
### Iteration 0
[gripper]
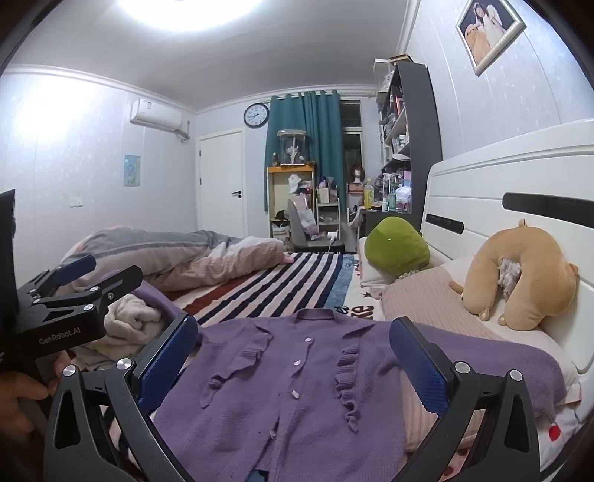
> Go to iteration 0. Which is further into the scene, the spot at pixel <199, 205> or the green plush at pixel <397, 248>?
spot at pixel <199, 205>

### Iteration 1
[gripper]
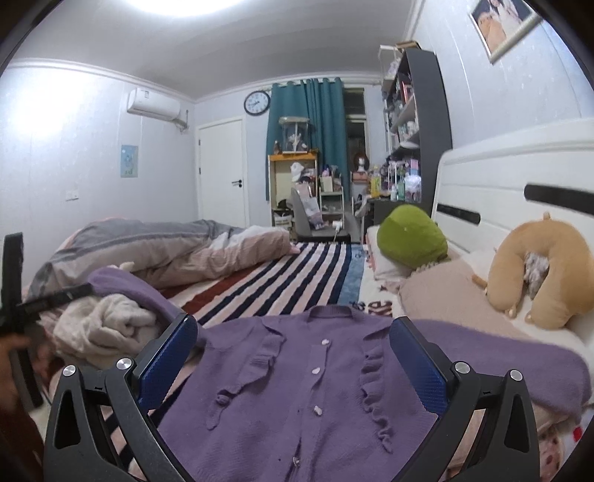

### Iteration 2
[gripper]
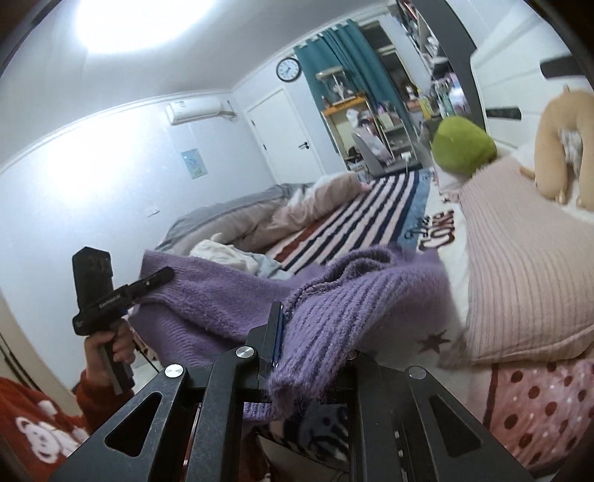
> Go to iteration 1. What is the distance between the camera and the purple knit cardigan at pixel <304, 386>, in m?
0.38
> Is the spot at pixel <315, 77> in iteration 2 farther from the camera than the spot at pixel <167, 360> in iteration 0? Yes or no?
yes

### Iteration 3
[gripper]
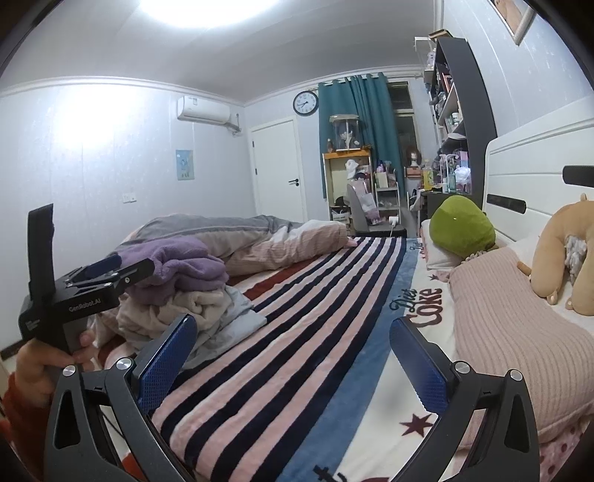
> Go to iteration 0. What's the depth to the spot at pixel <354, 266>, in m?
1.25
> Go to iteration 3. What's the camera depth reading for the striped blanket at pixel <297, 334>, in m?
0.55
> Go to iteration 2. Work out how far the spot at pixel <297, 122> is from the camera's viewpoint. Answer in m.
3.18
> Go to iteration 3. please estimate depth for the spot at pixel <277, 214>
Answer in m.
3.80
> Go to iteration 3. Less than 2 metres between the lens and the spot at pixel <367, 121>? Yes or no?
no
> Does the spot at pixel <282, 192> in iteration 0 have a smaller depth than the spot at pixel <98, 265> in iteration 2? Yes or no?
no
